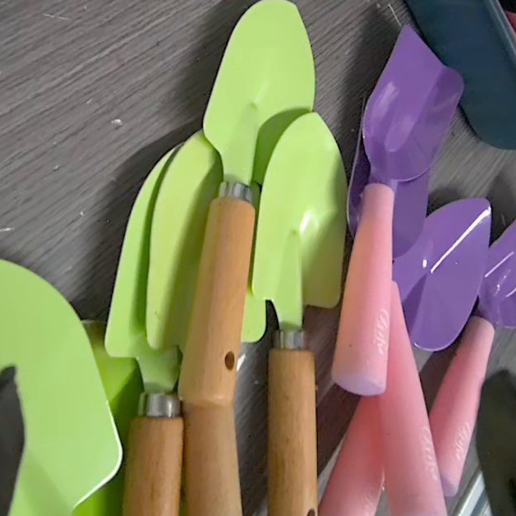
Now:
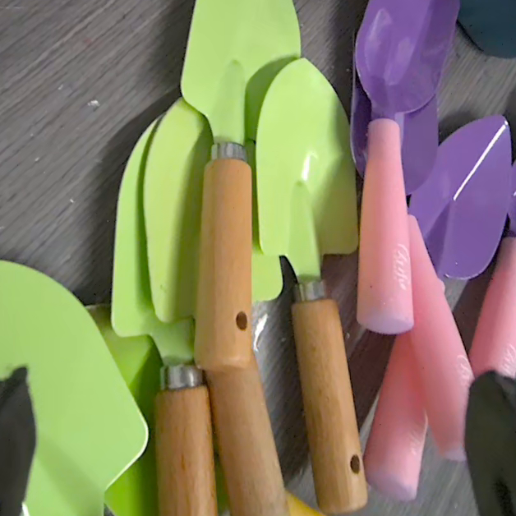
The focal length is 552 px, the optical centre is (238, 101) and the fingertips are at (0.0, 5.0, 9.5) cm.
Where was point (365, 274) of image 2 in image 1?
[346, 332]
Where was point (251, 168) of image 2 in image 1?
[254, 211]
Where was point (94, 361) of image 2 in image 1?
[81, 376]
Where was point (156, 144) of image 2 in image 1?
[171, 172]
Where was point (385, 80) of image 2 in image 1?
[386, 146]
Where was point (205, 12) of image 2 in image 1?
[234, 54]
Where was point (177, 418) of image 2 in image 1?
[151, 446]
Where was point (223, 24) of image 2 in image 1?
[248, 67]
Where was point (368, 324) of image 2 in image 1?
[342, 382]
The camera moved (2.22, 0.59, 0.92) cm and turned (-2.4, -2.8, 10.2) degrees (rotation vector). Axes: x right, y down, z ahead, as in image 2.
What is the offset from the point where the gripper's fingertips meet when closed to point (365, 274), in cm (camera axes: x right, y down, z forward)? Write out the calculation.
Same point in image 1: (346, 332)
Lens distortion: small
Corrected for the turn = (346, 332) rotated by (2.4, 2.8, -10.2) degrees = (409, 283)
Disparity in x = 409 - 365 = 44 px
Pixels from centre = 409 - 238 = 171 px
Depth = (focal length × move right - pixels from centre × move ahead) / disparity = (552 × 2.22 - 171 × 0.92) / 44 = (1225.44 - 157.32) / 44 = 1068.12 / 44 = 24.3 cm
Right of the camera ≈ 5.6 cm
Down from the camera ≈ 7.2 cm
Offset = (right, down, depth) - fingertips = (5.6, 7.2, 24.3) - (0.0, 5.0, 9.5) = (5.6, 2.2, 14.8) cm
Between the fingers? no
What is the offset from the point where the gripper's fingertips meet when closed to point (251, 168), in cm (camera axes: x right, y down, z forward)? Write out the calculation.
Same point in image 1: (254, 211)
Lens distortion: small
Corrected for the turn = (254, 211) rotated by (2.4, 2.8, -10.2) degrees = (298, 181)
Disparity in x = 298 - 251 = 47 px
Pixels from centre = 298 - 238 = 60 px
Depth = (focal length × move right - pixels from centre × move ahead) / disparity = (552 × 2.22 - 60 × 0.92) / 47 = (1225.44 - 55.2) / 47 = 1170.24 / 47 = 24.9 cm
Right of the camera = (x - centre x) × depth / focal length = (251 - 238) × 24.9 / 552 = 0.6 cm
Down from the camera = (y - centre y) × depth / focal length = (168 - 101) × 24.9 / 552 = 3.0 cm
Offset = (right, down, depth) - fingertips = (0.6, 3.0, 24.9) - (0.0, 5.0, 9.5) = (0.6, -2.0, 15.4) cm
Between the fingers? no
